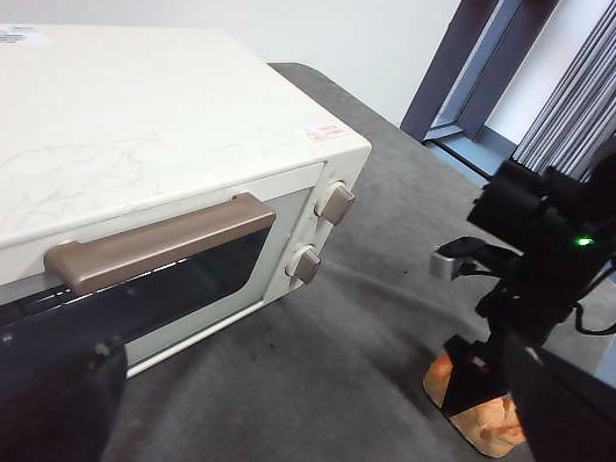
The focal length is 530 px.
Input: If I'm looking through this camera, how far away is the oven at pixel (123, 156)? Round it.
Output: approx. 31 centimeters
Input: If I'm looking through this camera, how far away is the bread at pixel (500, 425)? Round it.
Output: approx. 48 centimeters
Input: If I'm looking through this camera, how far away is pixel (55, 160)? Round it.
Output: approx. 28 centimeters
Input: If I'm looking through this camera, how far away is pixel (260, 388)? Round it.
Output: approx. 47 centimeters
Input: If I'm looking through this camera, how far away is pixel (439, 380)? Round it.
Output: approx. 51 centimeters
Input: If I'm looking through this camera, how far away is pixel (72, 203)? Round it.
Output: approx. 26 centimeters
